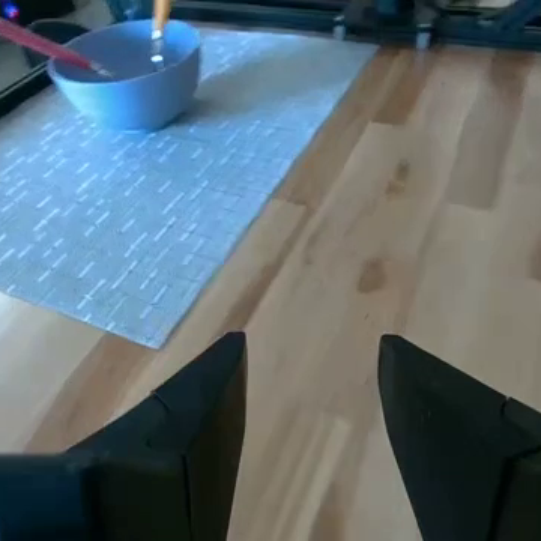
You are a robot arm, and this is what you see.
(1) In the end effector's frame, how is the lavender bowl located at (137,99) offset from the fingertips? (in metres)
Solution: Move 0.141 metres left, 0.057 metres up and 0.387 metres forward.
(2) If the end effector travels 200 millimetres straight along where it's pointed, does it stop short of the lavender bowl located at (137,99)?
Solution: yes
